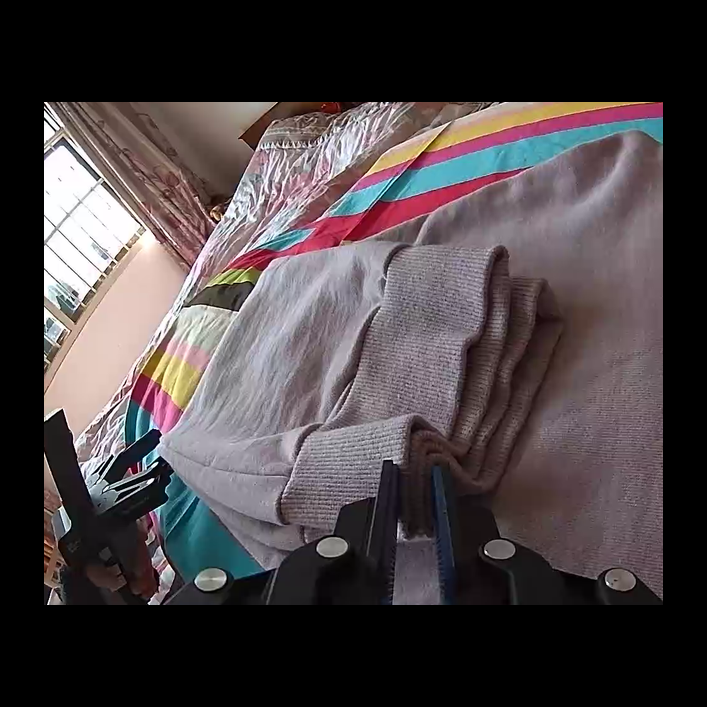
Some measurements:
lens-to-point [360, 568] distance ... 74 mm
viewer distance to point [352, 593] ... 68 mm
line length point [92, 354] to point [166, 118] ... 1572 mm
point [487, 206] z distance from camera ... 221 mm
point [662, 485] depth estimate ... 83 mm
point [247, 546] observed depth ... 187 mm
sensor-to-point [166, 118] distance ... 2044 mm
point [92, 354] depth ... 1863 mm
